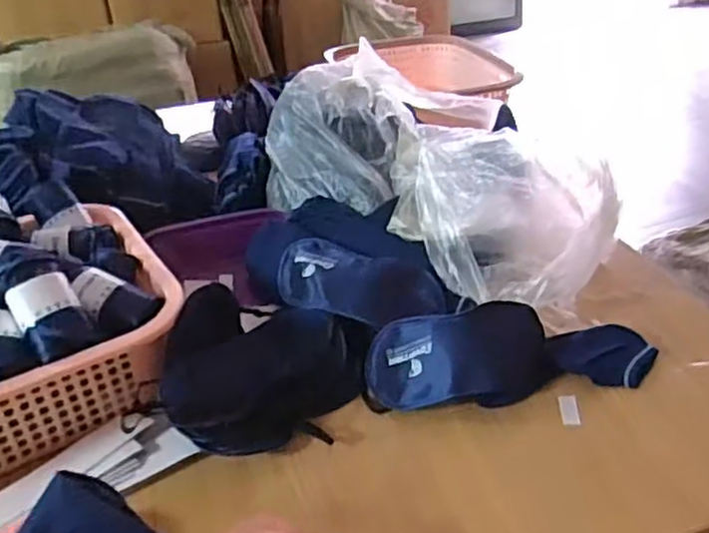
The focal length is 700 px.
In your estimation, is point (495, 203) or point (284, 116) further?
point (284, 116)

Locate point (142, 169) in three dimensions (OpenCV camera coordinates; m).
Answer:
(-0.275, -0.129, 0.952)

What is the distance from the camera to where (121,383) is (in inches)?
24.19

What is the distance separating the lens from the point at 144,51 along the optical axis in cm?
264.4

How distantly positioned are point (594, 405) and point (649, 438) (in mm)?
51

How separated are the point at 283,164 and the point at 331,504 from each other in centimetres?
43.1

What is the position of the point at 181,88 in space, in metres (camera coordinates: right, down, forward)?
(-0.657, -0.689, 2.768)

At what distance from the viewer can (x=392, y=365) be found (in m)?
0.640

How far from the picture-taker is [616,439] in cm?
56.7

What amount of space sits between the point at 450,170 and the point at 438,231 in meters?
0.060

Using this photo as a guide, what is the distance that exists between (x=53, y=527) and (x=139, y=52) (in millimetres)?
2483

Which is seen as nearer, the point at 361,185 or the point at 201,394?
the point at 201,394

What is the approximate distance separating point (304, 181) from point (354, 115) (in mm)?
94

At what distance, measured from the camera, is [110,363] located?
0.600 m

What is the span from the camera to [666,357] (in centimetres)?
63.6

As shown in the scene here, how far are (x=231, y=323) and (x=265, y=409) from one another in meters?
0.092

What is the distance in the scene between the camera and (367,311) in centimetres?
67.5

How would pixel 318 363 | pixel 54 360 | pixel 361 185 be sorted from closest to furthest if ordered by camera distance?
1. pixel 54 360
2. pixel 318 363
3. pixel 361 185

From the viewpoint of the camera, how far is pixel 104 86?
2.595m

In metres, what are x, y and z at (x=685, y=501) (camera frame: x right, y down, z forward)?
(0.256, 0.182, 0.528)

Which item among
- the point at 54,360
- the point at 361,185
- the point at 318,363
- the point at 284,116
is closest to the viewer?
the point at 54,360

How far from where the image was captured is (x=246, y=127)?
1.070 meters

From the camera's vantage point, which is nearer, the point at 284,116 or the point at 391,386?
the point at 391,386
